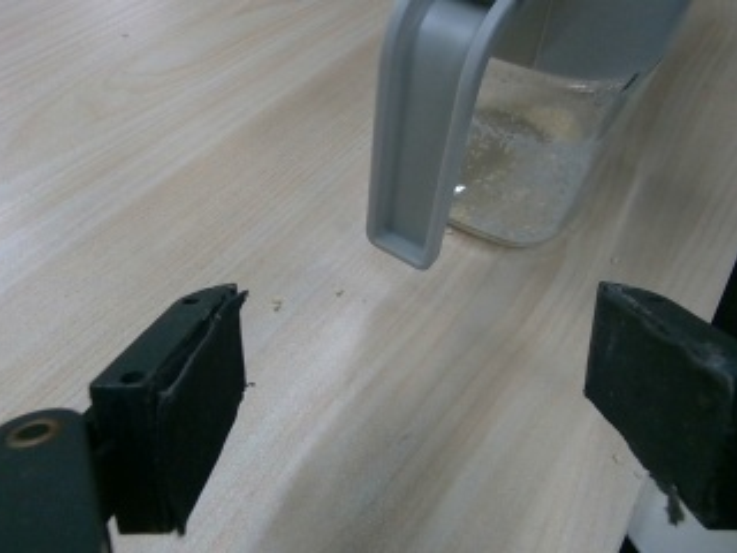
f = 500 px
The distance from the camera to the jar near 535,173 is 0.150 m.
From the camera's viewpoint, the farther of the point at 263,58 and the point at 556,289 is the point at 263,58.
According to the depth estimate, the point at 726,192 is 0.198 m from the camera.
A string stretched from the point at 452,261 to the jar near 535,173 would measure 0.042 m.
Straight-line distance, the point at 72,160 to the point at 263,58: 0.101 m.
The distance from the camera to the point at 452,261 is 0.176 m.
